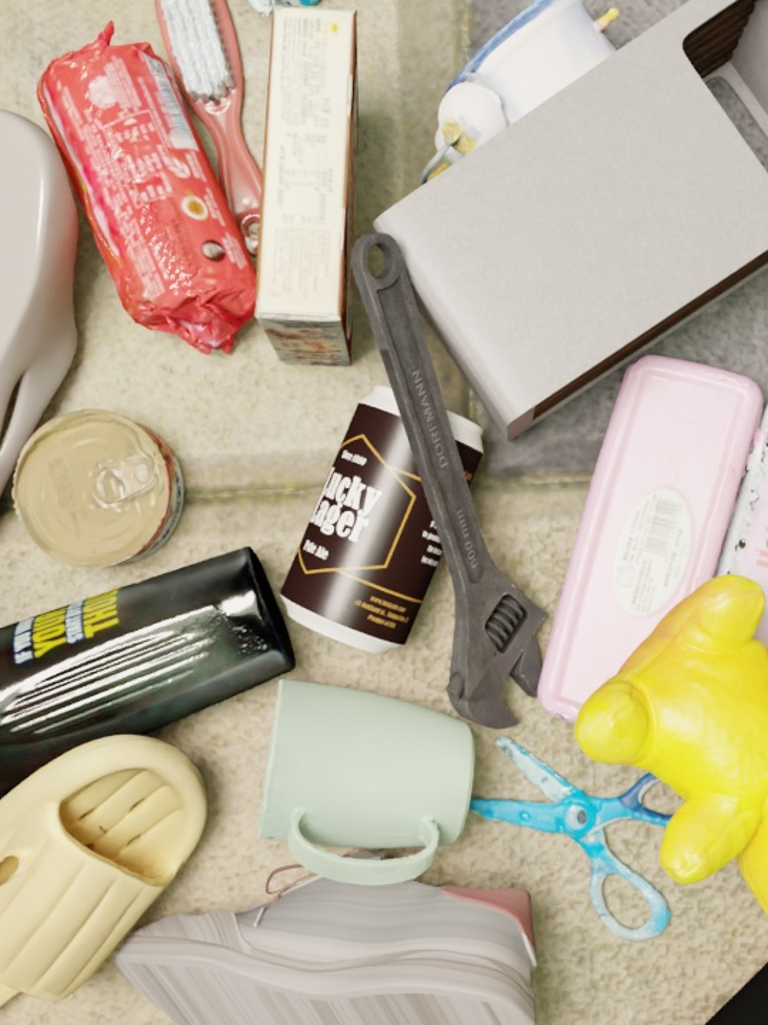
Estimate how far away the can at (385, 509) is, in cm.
68.5
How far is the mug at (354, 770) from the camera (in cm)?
66.7
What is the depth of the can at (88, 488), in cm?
71.5
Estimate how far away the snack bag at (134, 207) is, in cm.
69.6
